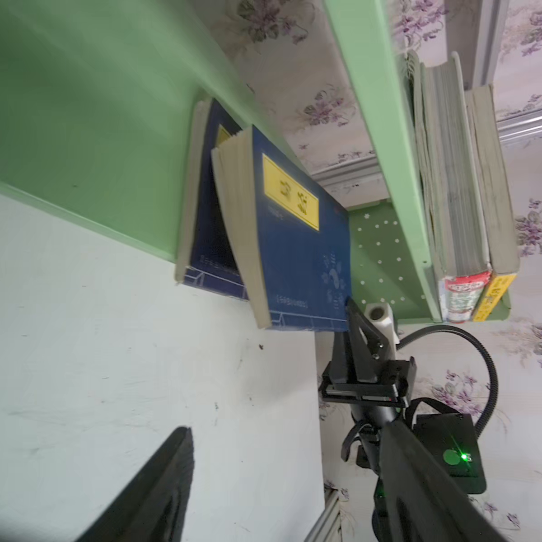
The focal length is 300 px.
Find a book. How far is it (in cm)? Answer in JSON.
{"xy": [265, 241], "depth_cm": 20.7}
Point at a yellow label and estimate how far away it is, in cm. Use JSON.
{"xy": [283, 189], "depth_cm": 24.2}
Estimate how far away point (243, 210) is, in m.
0.207
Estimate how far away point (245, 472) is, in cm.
43.3
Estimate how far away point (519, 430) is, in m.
0.610
